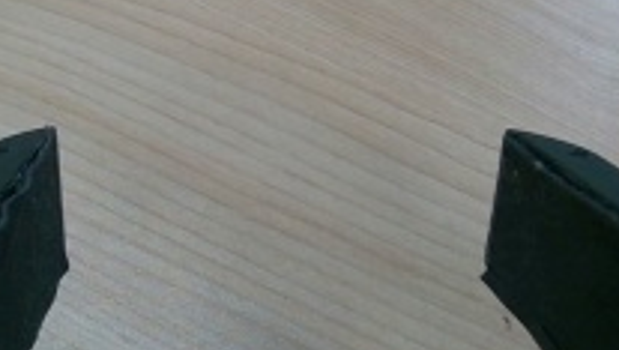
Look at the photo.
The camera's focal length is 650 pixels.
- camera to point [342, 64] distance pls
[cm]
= 19.0
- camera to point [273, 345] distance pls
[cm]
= 13.8
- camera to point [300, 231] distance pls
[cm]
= 15.5
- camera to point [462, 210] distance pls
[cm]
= 17.1
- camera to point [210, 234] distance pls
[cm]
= 14.9
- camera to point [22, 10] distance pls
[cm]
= 17.2
